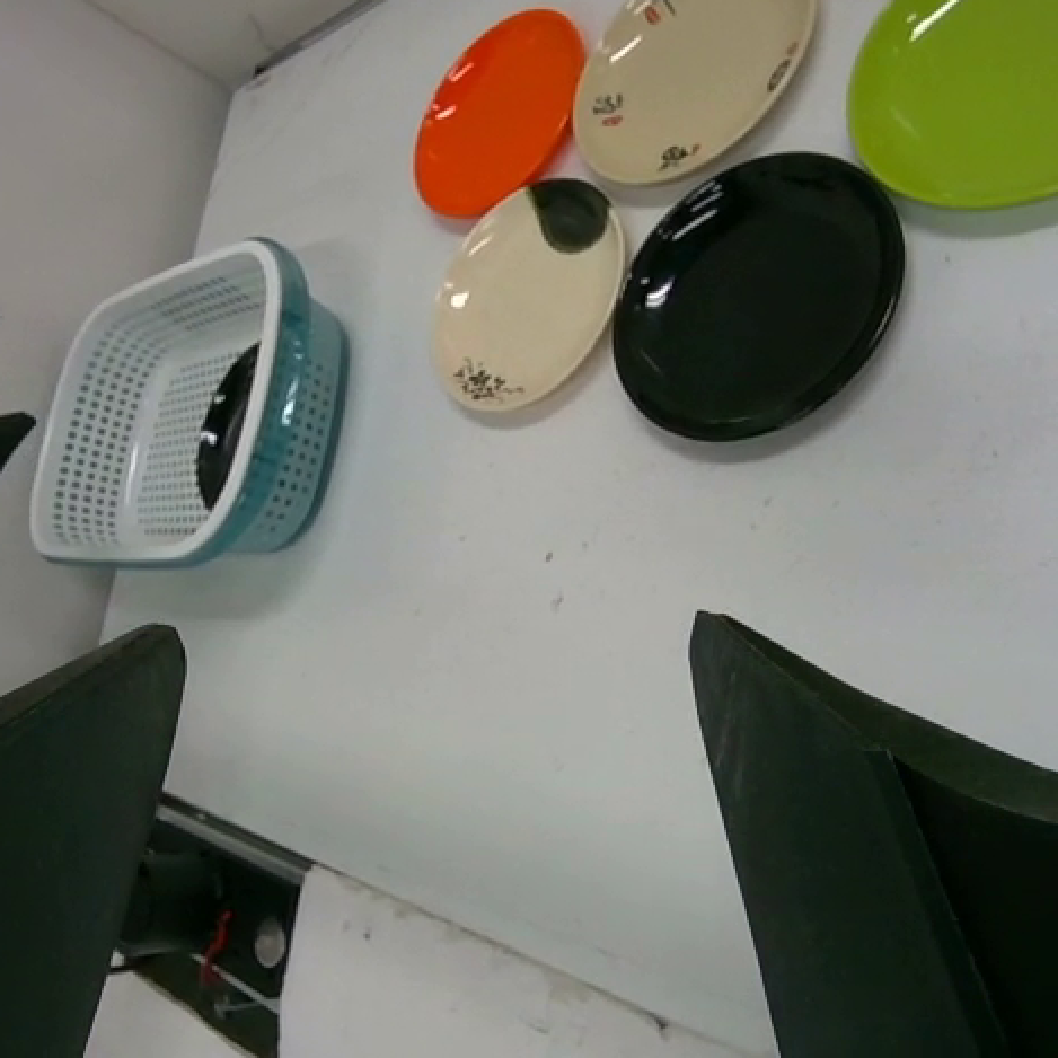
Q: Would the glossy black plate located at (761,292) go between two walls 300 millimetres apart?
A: yes
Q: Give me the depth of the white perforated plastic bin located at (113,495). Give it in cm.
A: 85.0 centimetres
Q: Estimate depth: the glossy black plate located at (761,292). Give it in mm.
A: 438 millimetres
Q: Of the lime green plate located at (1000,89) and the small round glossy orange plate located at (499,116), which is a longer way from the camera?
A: the small round glossy orange plate
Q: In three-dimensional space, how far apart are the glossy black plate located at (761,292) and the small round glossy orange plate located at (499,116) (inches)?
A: 10.6 inches
